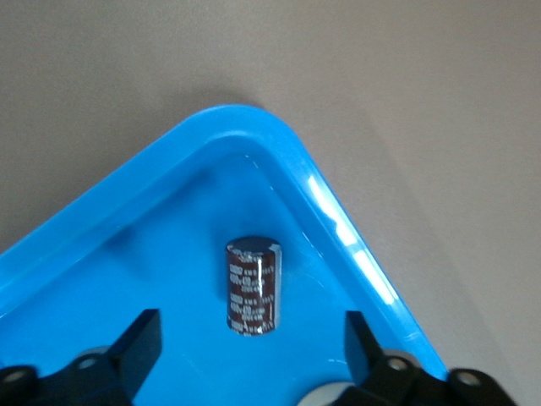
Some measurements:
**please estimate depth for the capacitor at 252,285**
16.6 centimeters.

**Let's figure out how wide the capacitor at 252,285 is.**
2.8 centimeters.

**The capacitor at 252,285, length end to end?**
5.2 centimeters.

